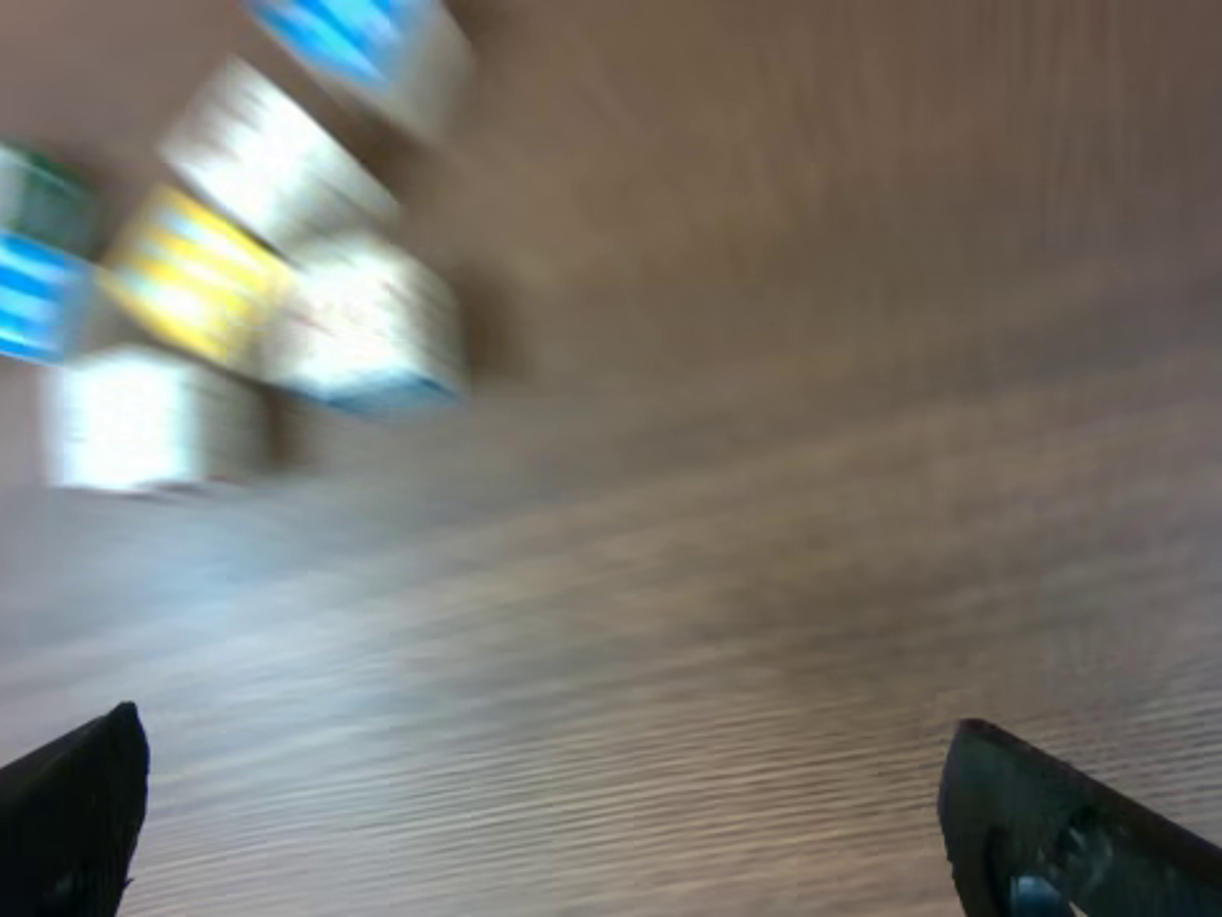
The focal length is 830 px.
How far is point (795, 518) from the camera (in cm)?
18.9
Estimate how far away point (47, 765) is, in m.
0.078
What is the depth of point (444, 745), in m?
0.203
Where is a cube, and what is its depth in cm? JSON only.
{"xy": [154, 419], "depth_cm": 20.1}
